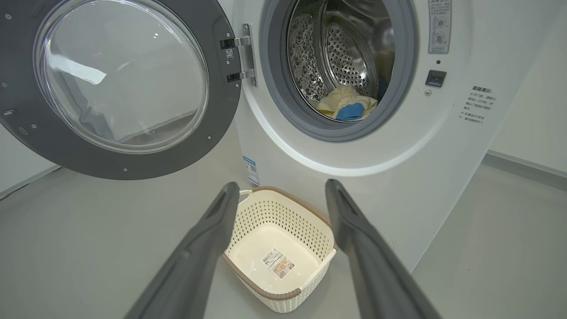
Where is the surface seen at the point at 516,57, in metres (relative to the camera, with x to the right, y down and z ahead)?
(0.256, -0.110, 0.226)

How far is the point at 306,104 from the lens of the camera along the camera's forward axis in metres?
0.580

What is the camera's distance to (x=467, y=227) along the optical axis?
24.91 inches

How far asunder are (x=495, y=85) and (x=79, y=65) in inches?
23.46

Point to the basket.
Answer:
[239, 270]

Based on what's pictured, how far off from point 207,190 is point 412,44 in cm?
76.4

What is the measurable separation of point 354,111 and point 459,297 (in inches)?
19.48

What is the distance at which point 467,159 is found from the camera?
30.6 cm

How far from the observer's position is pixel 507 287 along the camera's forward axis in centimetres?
49.1

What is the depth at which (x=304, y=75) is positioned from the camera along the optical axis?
0.666 meters

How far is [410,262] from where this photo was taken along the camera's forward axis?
0.473 meters

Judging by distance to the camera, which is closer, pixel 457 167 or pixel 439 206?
pixel 457 167

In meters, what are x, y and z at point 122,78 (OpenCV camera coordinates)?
(-0.287, -0.143, 0.384)

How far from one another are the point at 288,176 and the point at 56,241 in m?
0.779

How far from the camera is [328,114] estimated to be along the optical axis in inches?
24.59

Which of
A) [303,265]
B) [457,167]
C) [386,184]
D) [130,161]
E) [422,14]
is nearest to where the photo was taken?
[422,14]

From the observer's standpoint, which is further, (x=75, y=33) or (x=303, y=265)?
(x=303, y=265)

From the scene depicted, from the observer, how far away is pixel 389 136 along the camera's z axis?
390mm
